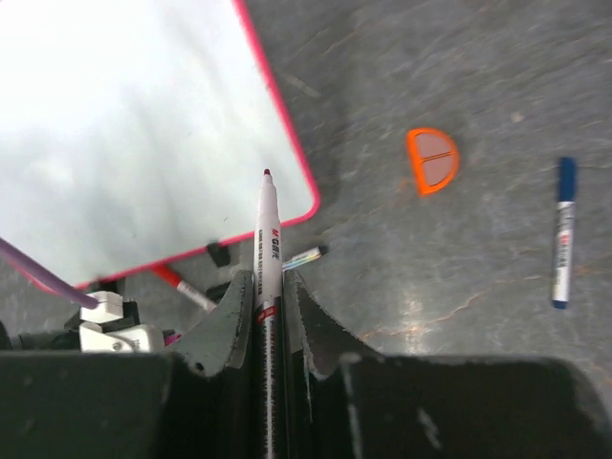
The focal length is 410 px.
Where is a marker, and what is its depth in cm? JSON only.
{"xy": [565, 163], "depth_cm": 38.5}
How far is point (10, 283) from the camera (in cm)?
54.5
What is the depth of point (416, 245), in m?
0.421
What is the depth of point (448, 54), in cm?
42.6
